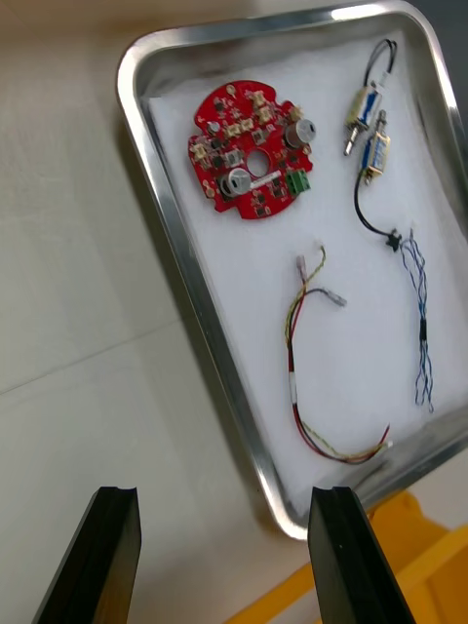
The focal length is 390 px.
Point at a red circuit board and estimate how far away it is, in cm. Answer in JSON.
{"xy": [231, 122], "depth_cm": 25.8}
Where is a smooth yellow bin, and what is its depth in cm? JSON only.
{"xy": [431, 568], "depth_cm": 25.1}
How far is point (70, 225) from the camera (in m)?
0.233
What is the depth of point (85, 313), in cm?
23.4
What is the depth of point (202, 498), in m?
0.264
